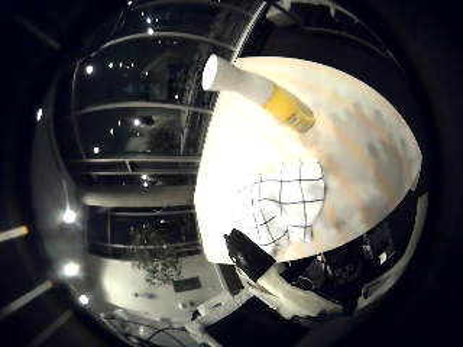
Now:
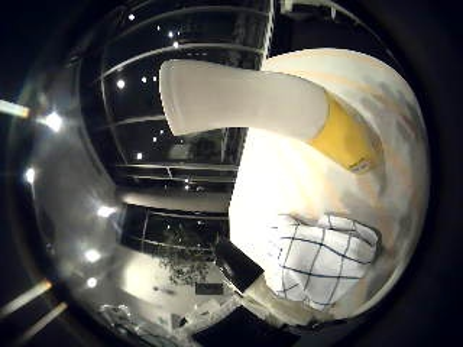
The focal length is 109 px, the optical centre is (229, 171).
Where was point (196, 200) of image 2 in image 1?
[158, 194]
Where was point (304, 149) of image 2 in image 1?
[262, 126]
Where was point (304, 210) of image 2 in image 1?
[265, 168]
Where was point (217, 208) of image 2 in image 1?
[181, 201]
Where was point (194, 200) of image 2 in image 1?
[156, 194]
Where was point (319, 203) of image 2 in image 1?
[275, 159]
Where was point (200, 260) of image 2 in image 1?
[171, 257]
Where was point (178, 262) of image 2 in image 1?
[150, 262]
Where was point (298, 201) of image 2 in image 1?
[260, 164]
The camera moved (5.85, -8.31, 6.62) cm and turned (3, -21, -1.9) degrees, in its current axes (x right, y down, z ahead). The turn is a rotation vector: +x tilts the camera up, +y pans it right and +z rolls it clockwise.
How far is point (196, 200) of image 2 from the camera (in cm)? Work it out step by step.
Match in image 1: (158, 194)
Lens distortion: too large to triangulate
Depth ≈ 273.8 cm
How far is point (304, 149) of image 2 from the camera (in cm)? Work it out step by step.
Match in image 1: (262, 126)
Lens distortion: too large to triangulate
Depth ≈ 24.8 cm
